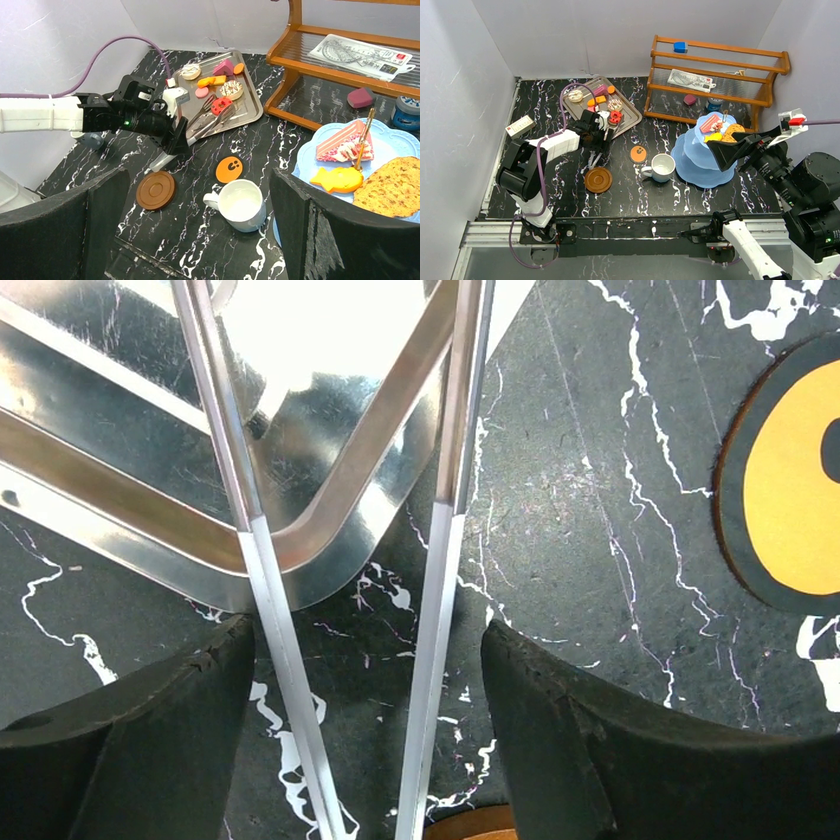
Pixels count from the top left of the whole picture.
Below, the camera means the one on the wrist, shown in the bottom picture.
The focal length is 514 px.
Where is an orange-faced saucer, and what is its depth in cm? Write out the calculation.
Location: (816, 481)
Opposite edges: (798, 345), (798, 612)
Apparent size = 612 - 345 = 267 px
Actual size ~ 8.7 cm
Depth = focal length * actual size / apparent size = 514 * 8.7 / 267 = 16.7 cm
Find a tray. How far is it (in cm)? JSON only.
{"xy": [61, 458], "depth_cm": 13.4}
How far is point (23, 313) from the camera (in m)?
0.13
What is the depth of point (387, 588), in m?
0.16
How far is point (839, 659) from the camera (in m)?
0.18
